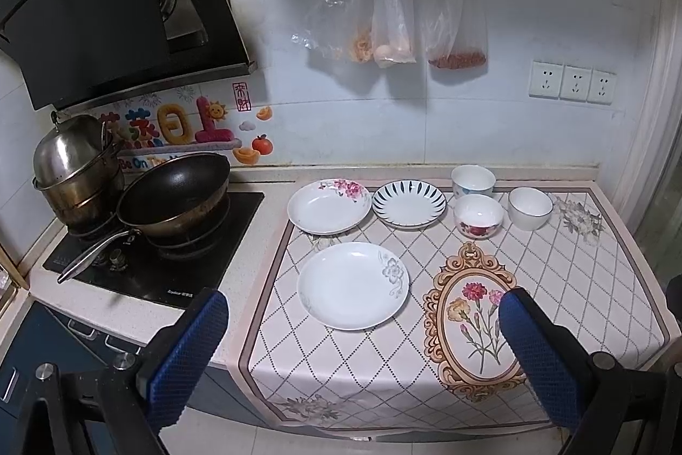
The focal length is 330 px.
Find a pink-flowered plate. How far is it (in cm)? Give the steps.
Location: (329, 206)
Opposite edges: (287, 207), (371, 207)
Span in the image = 371 - 287 = 84 px
True span ~ 20.3 cm
Depth = focal length * true span / span in the image = 330 * 20.3 / 84 = 79.8 cm
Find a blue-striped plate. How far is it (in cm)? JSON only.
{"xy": [409, 203], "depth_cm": 80.8}
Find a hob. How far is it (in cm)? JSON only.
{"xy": [154, 254], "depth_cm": 69.4}
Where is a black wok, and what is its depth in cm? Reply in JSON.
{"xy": [173, 194], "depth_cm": 77.8}
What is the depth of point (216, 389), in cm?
63.8
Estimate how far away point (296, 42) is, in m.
0.698
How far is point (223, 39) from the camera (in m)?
0.603
